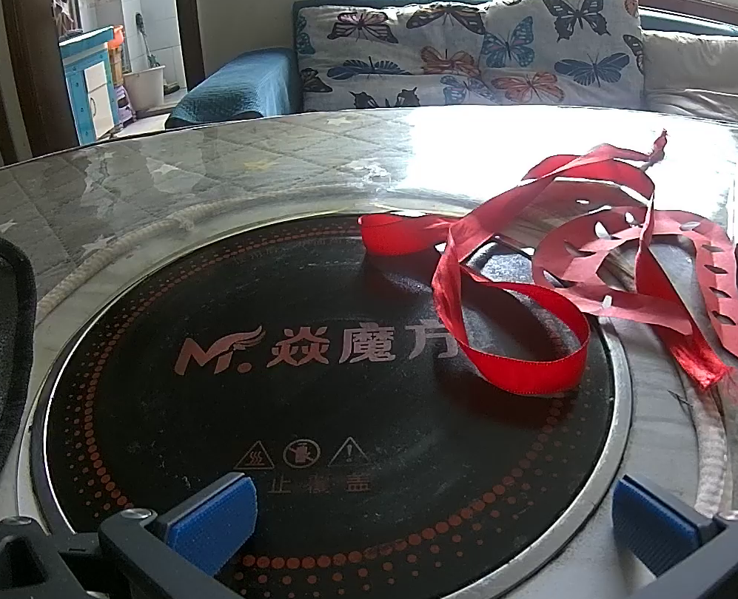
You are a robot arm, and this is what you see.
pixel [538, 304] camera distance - 227 mm.
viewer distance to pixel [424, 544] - 142 mm.
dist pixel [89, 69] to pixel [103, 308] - 3301 mm.
